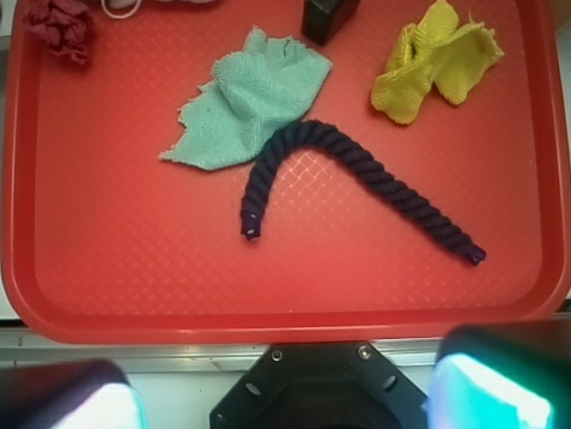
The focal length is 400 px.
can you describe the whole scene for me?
a red tray holds a dark twisted rope, some crumpled pieces of cloth in different colours, and a dark blocky object near the top edge. parts of a black gripper show along the bottom, with bright glowing areas in the two lower corners.
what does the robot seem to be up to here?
it seems to be handling or sorting bits of cloth and rope on a tray.
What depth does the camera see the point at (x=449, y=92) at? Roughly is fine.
Roughly 12 inches
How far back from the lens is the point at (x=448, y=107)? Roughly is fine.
Roughly 12 inches
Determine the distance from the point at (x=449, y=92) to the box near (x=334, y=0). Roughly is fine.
Roughly 4 inches
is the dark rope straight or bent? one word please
bent
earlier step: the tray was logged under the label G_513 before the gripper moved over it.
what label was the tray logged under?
G_513
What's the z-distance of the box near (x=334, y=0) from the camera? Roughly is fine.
Roughly 11 inches
